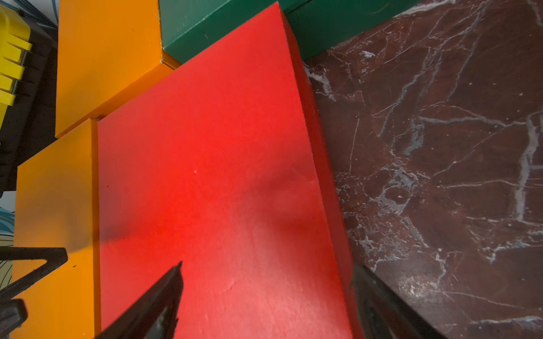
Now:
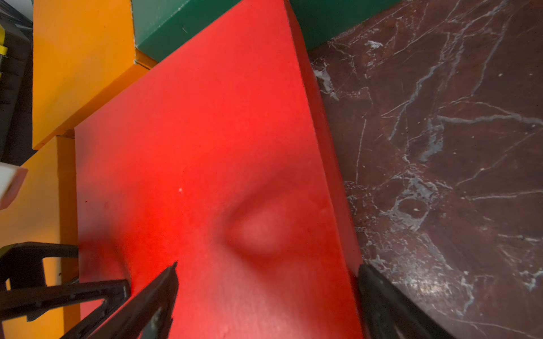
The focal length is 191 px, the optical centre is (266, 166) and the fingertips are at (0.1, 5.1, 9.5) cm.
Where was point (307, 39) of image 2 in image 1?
[308, 49]
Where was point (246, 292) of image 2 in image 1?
[249, 251]
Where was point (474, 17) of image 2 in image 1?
[450, 35]
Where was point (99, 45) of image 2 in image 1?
[126, 46]
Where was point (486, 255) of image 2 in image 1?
[456, 235]
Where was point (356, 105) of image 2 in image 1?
[351, 106]
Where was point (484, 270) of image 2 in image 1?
[454, 247]
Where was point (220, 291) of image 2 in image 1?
[228, 251]
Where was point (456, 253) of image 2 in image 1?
[432, 233]
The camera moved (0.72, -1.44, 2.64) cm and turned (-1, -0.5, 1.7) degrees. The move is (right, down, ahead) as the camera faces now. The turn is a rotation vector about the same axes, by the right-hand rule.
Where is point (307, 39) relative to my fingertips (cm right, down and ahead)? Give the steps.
In image 1: (308, 49)
Lens distortion: small
With the camera's turn undone = (308, 49) rotated by (1, 0.5, -1.7) degrees = (307, 43)
Disparity in y = 43 - 39 = 4 px, too small to triangulate
Estimated depth ≈ 20.3 cm
Right of the camera ≈ 4.3 cm
Down from the camera ≈ -12.7 cm
Offset = (right, down, depth) - fingertips = (4.3, -12.7, 20.3) - (0.1, 5.1, 9.5) = (4.2, -17.8, 10.8) cm
Is that point where the fingertips would close? no
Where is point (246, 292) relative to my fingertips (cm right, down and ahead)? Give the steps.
In image 1: (249, 251)
Lens distortion: small
With the camera's turn undone = (249, 251) rotated by (1, 0.5, -1.7) degrees = (253, 247)
Disparity in y = 247 - 292 = -45 px
Pixels from centre = 247 - 166 = 81 px
Depth = (focal length * move down - pixels from centre * move ahead) / disparity = (191 * (-1.44) - 81 * 2.64) / (-45) = (-275.04 - 213.84) / (-45) = -488.88 / (-45) = 10.9 cm
Right of the camera ≈ -1.2 cm
Down from the camera ≈ 6.7 cm
Offset = (right, down, depth) - fingertips = (-1.2, 6.7, 10.9) - (0.1, 5.1, 9.5) = (-1.3, 1.6, 1.4) cm
Is that point where the fingertips would close? no
